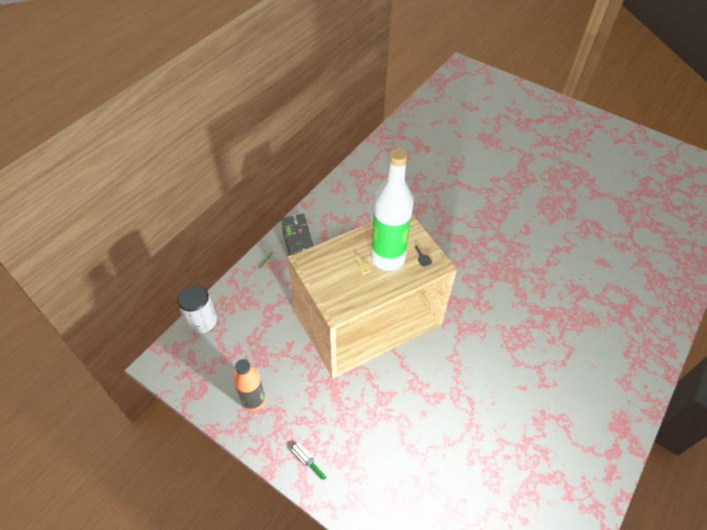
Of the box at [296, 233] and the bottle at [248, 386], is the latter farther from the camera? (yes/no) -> No.
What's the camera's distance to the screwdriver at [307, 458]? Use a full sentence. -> The screwdriver at [307, 458] has a depth from the camera of 1.20 meters.
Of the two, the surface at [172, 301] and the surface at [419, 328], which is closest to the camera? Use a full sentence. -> Between the surface at [172, 301] and the surface at [419, 328], the one more in the foreground is the surface at [419, 328].
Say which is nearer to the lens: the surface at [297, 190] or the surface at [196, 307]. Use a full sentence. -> In the depth comparison of the surface at [297, 190] and the surface at [196, 307], the closer one is the surface at [196, 307].
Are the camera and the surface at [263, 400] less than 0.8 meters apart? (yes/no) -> No.
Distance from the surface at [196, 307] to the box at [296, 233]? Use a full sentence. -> As the crow flies, the box at [296, 233] to the surface at [196, 307] is 0.33 meters.
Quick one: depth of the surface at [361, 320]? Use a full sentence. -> Along the camera's viewing axis, the surface at [361, 320] is 1.41 meters out.
